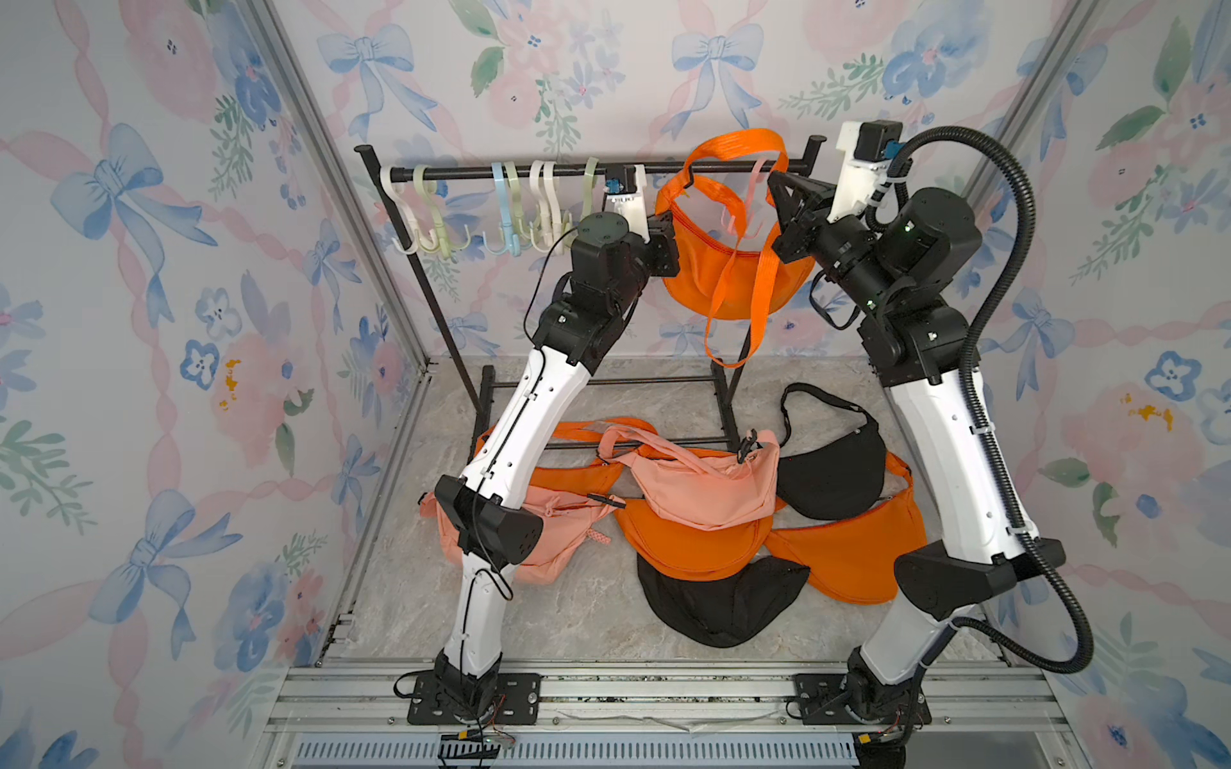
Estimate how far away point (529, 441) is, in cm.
51.9
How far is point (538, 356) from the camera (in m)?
0.541
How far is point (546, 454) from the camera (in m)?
1.065
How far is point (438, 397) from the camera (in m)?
1.165
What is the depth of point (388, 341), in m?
1.125
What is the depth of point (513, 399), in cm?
53.8
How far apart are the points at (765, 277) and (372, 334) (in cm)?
85.1
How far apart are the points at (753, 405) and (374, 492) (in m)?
0.884
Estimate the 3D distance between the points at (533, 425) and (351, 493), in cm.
65.1
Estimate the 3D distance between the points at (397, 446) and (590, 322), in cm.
78.4
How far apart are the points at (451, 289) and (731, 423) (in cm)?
71.6
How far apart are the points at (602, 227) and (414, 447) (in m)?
0.760
